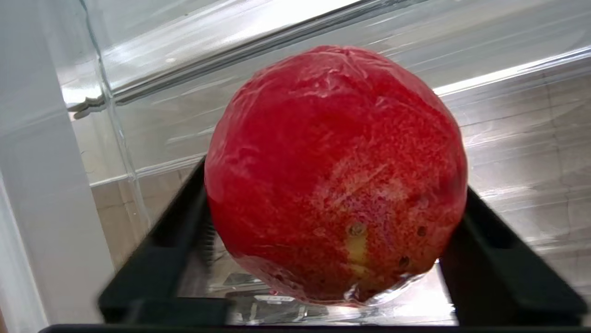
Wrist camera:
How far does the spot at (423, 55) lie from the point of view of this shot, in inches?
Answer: Roughly 7.5 in.
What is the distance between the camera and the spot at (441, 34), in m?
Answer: Roughly 0.185 m.
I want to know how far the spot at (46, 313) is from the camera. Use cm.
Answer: Roughly 16.2 cm.
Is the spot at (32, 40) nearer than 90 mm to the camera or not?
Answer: No.
